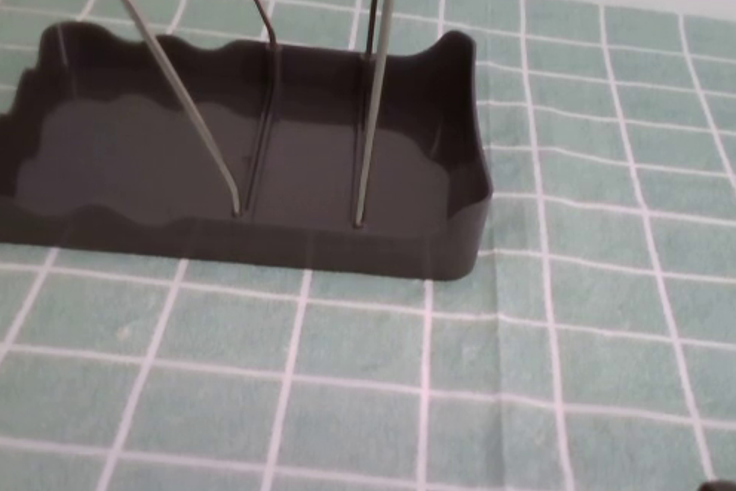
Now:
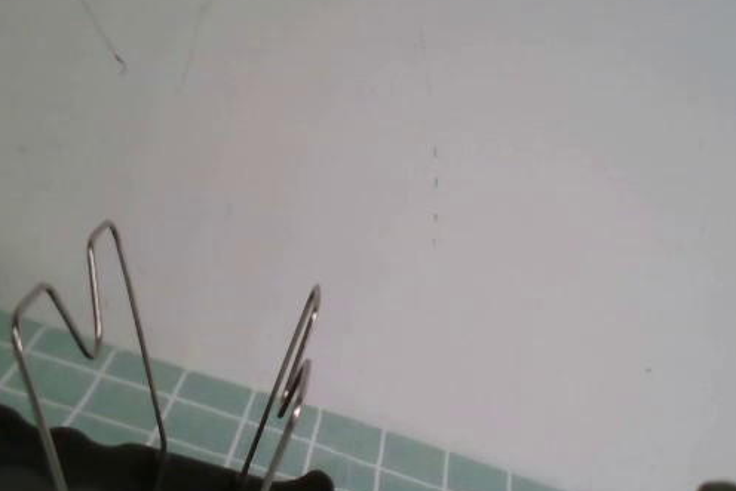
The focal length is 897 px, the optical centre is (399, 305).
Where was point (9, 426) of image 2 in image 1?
[102, 46]
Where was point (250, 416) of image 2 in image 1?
[362, 4]
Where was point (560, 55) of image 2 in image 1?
out of view
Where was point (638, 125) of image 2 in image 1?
out of view
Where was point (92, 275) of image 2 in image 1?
out of view
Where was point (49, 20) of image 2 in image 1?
out of view
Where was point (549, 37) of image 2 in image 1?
out of view
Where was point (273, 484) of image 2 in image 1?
[405, 59]
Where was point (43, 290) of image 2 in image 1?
out of view
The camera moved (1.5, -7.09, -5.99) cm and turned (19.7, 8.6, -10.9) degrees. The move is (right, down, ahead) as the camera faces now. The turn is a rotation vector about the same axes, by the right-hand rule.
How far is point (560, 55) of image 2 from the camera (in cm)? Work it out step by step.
Match in image 1: out of view, so can't triangulate
Depth: about 51.5 cm
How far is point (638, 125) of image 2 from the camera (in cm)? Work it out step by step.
Match in image 1: out of view, so can't triangulate
Depth: about 53.0 cm
